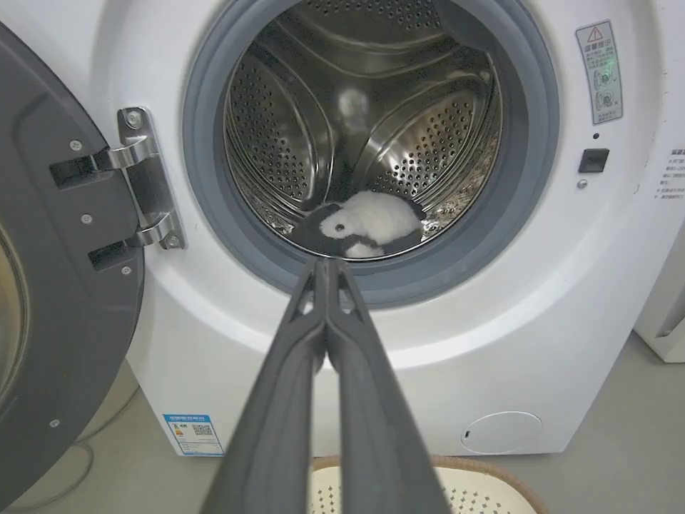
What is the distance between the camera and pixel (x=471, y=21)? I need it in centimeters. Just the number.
28.5
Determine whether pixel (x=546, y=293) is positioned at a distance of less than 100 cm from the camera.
yes
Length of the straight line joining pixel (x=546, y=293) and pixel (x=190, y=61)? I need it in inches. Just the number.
16.4
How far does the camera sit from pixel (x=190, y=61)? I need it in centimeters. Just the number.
27.9
